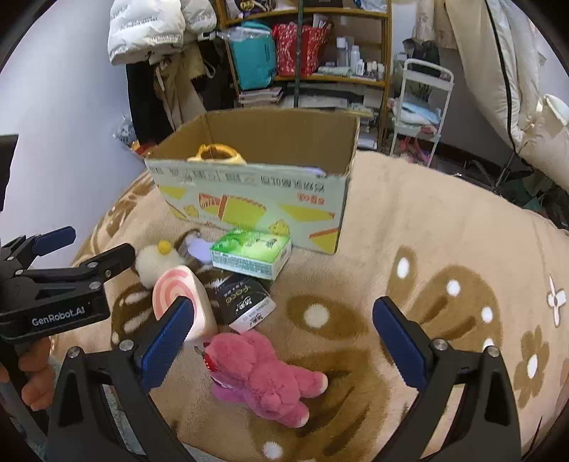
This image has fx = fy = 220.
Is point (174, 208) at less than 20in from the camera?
yes
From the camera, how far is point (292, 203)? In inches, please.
approximately 7.9in
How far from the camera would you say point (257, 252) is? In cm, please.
approximately 21.4cm
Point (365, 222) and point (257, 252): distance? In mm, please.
approximately 153mm
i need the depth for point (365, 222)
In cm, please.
approximately 27.7cm
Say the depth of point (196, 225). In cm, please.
approximately 29.7cm
